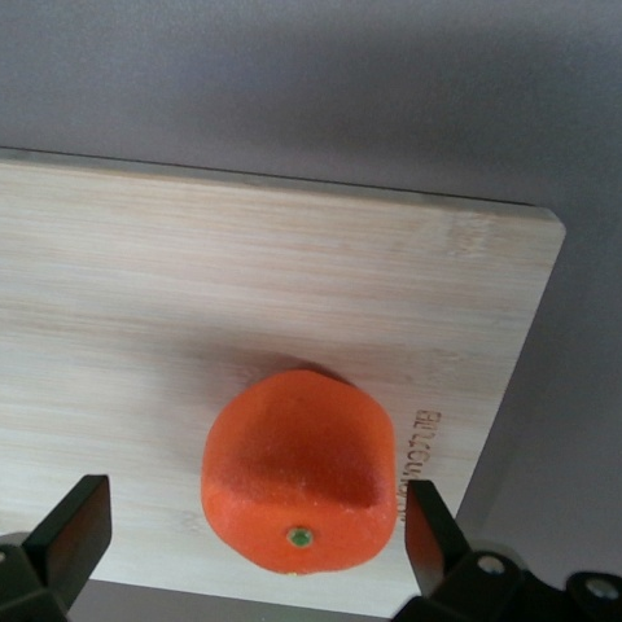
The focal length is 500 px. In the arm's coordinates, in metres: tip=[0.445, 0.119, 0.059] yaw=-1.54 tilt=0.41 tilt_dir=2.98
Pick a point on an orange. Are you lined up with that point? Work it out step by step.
Orange: at (299, 468)
Where the gripper would land: (258, 506)
Offset right in the picture: about 0.013 m
Offset up in the picture: about 0.015 m
Picture right, in the arm's axes = (cos(yaw), sin(yaw)) = (cos(-1.54), sin(-1.54)) = (0.031, -1.000)
Picture up, in the arm's axes = (-sin(yaw), cos(yaw)) = (1.000, 0.031)
Move = offset right * picture right + offset up * picture up = 0.013 * (0.031, -1.000) + 0.015 * (1.000, 0.031) = (0.015, -0.013) m
Goal = tip + move = (0.445, 0.119) + (0.015, -0.013) = (0.460, 0.106) m
Distance to move = sqrt(0.015^2 + (-0.013)^2) = 0.01985 m
Lined up (within 0.02 m)? 0.01985 < 0.02, so yes
